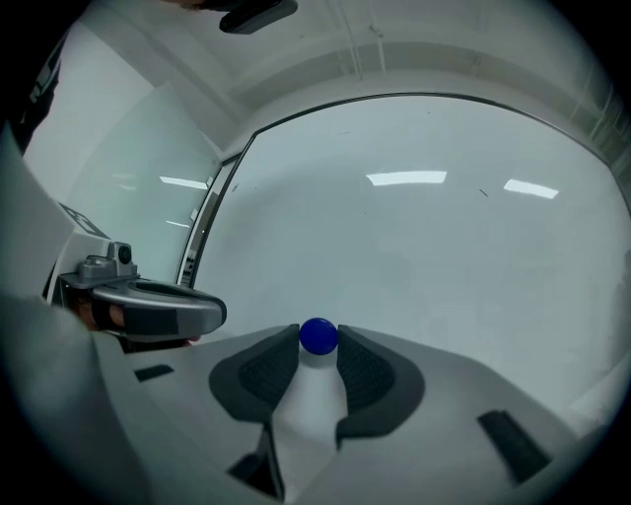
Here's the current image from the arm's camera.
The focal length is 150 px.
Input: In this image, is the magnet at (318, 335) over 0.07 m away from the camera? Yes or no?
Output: yes
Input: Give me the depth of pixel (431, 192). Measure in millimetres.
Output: 120 mm
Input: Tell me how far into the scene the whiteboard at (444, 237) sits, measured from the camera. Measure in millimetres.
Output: 105 mm
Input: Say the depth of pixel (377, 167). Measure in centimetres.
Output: 15.1 cm
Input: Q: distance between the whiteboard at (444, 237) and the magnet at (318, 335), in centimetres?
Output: 13.0 cm
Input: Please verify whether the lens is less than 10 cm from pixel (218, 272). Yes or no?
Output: no
